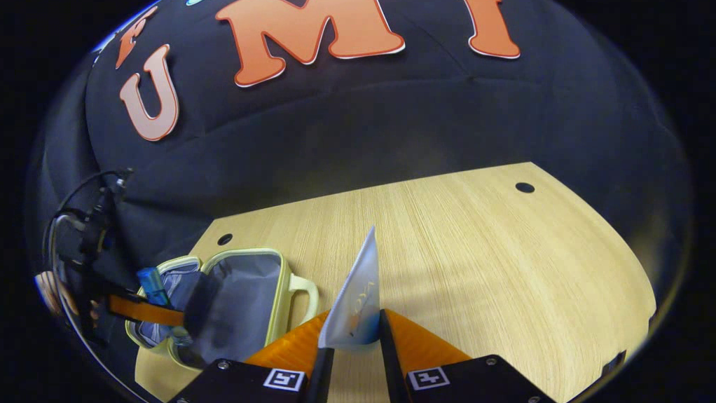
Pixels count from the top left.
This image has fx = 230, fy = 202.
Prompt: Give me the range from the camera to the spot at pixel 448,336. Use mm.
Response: About 243 mm.

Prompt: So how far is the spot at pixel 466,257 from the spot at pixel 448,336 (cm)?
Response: My estimate is 17.0 cm.

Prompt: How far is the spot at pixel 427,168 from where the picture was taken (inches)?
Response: Roughly 23.2 in from the viewpoint.

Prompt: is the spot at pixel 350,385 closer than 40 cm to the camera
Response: yes

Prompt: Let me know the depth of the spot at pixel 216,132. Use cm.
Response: Depth: 46.1 cm.

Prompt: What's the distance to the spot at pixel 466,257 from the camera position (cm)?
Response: That's 36.3 cm.

